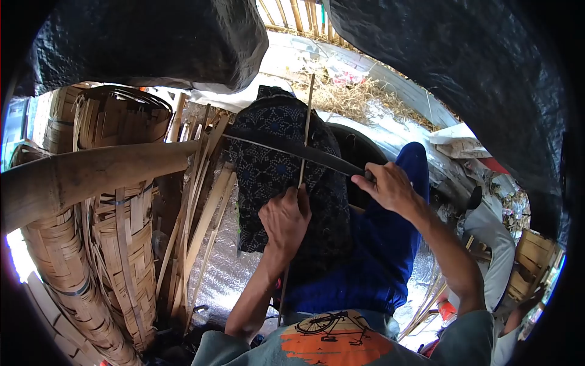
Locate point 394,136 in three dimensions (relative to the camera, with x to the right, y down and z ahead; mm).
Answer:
(573, -212, 885)

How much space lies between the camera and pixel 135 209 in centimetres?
38.0

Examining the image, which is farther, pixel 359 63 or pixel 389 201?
pixel 359 63

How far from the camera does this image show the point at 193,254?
1.706 ft

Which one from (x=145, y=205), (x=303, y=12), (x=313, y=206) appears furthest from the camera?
(x=303, y=12)

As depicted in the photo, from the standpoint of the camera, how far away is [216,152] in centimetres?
48.5

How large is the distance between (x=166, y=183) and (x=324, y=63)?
98.1 centimetres

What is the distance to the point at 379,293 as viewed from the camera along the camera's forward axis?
0.28 meters

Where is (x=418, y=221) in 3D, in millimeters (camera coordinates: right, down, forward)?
(234, 83, 271)

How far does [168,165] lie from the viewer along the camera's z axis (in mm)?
374

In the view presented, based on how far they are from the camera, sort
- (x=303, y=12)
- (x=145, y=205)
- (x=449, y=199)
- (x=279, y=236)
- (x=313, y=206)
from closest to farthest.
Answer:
(x=279, y=236), (x=313, y=206), (x=145, y=205), (x=303, y=12), (x=449, y=199)

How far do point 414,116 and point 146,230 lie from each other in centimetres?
142.2

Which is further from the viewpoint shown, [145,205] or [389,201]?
[145,205]

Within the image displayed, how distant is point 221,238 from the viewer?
529 millimetres

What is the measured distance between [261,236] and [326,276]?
14.7cm

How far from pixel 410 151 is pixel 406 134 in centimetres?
55.7

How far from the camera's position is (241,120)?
1.176 ft

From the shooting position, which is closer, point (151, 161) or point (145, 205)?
point (151, 161)

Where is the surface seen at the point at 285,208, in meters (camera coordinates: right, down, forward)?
(-0.005, 0.053, 0.294)

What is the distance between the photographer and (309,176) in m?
0.35

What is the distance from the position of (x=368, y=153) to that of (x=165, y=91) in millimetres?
1365

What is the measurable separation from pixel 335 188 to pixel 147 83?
37.20 inches

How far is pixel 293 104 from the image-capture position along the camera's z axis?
367 millimetres
